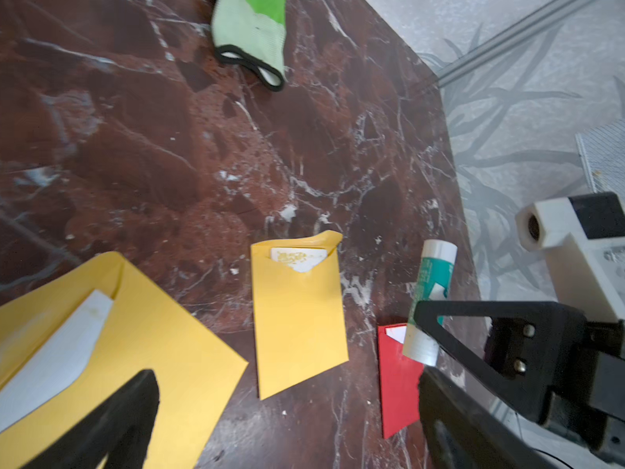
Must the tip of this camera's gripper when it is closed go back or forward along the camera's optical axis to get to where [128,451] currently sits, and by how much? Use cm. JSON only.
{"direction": "back", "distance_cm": 1.9}

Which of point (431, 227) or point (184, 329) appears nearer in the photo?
point (184, 329)

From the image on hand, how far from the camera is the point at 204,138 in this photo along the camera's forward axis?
19.8 cm

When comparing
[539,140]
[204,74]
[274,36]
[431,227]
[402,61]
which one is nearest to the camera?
[204,74]

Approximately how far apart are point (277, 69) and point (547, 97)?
70.1 cm

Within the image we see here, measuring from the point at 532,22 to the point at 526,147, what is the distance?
10.09 inches

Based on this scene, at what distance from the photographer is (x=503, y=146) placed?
0.69 metres

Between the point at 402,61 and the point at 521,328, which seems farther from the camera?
the point at 402,61

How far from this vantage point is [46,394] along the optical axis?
0.11m

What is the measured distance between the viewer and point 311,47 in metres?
0.32

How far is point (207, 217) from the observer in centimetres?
18.9

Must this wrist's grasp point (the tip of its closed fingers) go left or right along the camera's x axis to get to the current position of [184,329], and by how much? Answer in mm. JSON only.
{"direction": "left", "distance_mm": 74}

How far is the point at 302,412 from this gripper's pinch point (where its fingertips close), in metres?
0.16

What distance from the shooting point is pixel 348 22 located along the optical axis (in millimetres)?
405

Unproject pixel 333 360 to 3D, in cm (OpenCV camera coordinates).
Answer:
(1.9, 11.4, 25.8)

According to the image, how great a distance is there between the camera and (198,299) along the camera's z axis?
0.573 feet

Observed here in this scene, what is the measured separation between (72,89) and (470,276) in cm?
70.3

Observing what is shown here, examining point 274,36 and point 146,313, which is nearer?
point 146,313

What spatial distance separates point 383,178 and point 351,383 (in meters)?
0.26

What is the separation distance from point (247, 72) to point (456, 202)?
0.56 m

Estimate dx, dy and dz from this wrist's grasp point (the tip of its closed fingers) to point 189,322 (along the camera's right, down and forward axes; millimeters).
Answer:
(-72, 4, 71)

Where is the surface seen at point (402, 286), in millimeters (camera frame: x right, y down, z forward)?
(124, 69, 385)

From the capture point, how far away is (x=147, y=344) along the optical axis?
147mm

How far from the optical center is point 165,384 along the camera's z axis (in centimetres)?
15.0

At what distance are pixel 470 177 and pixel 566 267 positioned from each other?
0.62m

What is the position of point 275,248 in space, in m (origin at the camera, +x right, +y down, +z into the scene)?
(-0.033, 0.011, 0.226)

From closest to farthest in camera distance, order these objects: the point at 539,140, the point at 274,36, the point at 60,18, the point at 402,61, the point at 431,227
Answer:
the point at 60,18
the point at 274,36
the point at 431,227
the point at 402,61
the point at 539,140
